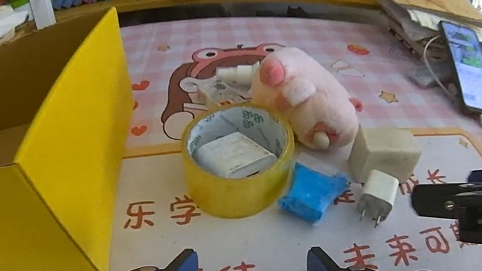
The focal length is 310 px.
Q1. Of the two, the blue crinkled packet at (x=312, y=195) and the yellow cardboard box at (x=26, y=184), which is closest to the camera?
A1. The yellow cardboard box sits closer.

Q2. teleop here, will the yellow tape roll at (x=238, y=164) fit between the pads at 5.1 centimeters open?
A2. no

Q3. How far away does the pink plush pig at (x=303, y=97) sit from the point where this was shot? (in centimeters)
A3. About 24.4 centimeters from the camera.

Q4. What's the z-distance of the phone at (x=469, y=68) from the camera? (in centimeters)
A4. Somewhere near 34.7 centimeters.

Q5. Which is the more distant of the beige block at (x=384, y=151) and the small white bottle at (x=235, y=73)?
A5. I think the small white bottle.

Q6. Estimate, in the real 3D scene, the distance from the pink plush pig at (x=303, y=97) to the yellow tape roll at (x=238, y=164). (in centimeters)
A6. I'd say 8.1 centimeters.

